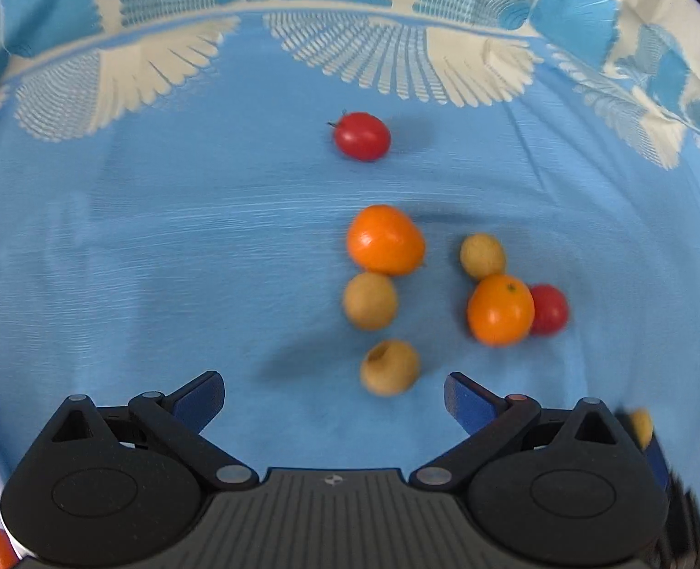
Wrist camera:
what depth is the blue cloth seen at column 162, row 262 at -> 168 mm or so.
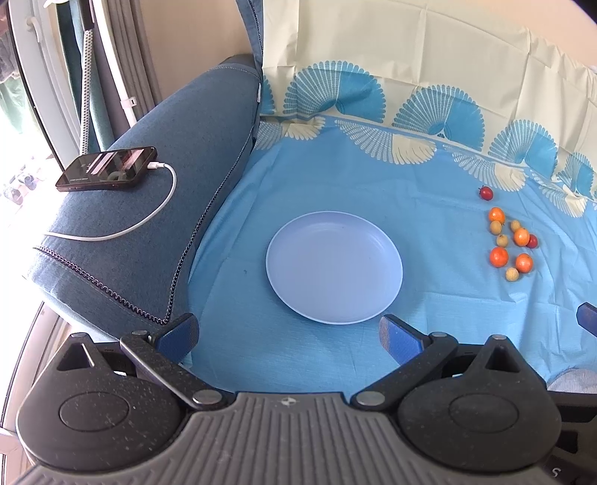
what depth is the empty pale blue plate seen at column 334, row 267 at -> 403 mm or so.
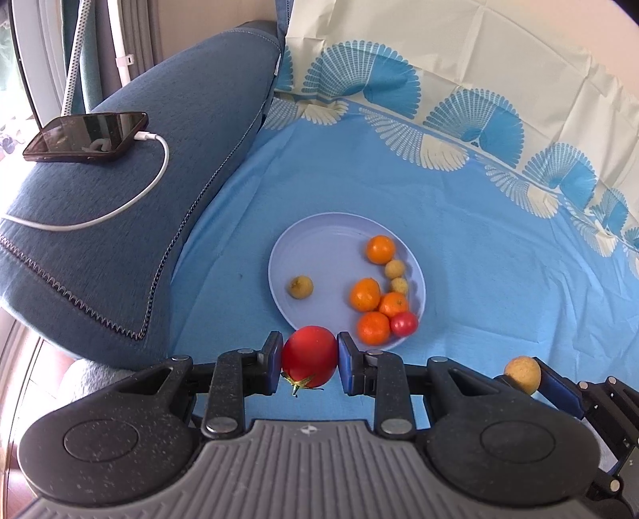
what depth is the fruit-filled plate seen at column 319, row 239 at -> 388 mm or so.
